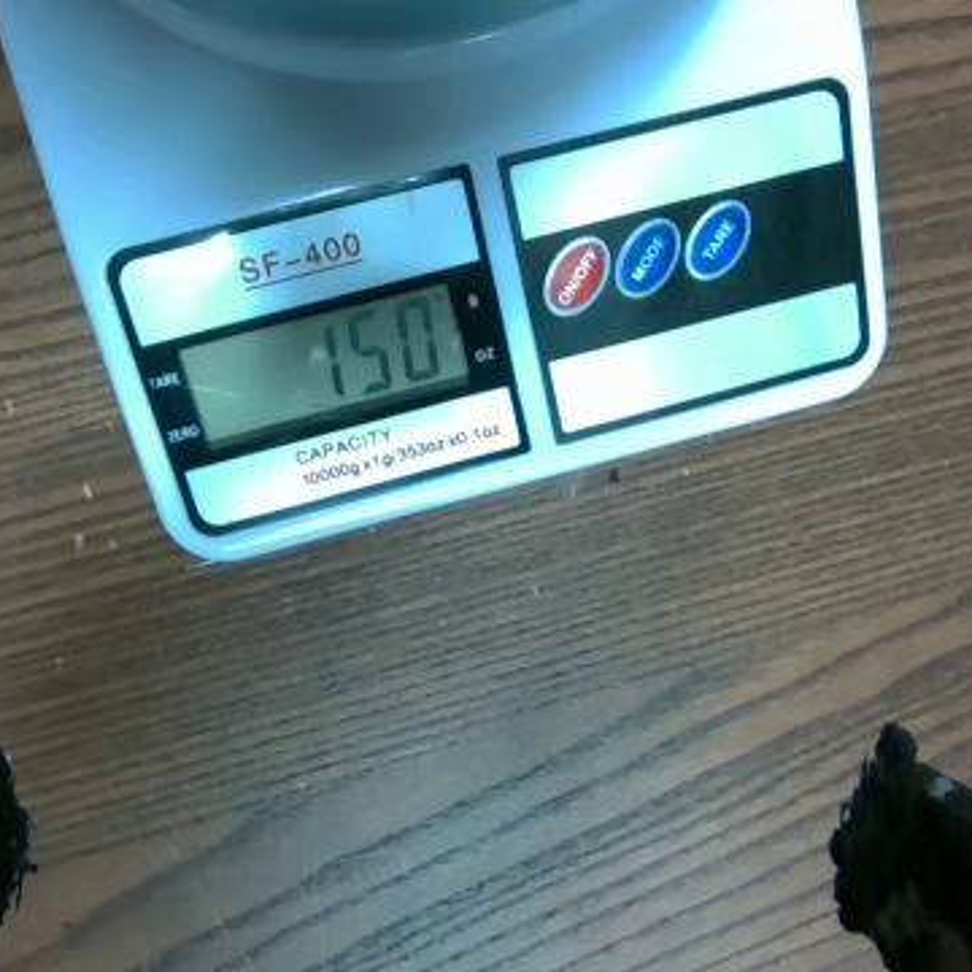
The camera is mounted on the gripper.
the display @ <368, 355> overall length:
5.1 centimeters
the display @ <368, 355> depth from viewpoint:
16.7 centimeters
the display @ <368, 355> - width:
1.9 centimeters
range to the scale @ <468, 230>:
16.2 centimeters
